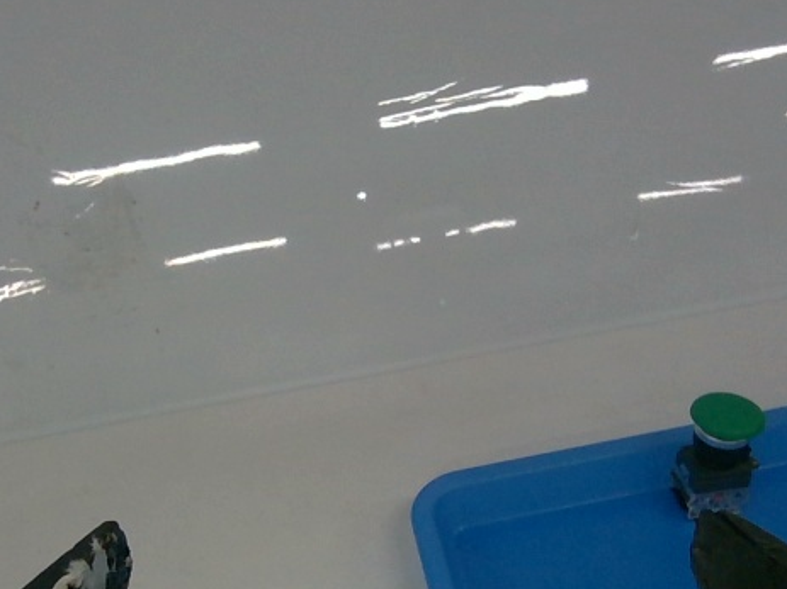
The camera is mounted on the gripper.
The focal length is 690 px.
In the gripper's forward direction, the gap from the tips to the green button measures 25.1 cm.
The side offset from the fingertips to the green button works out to 20.2 cm to the right.
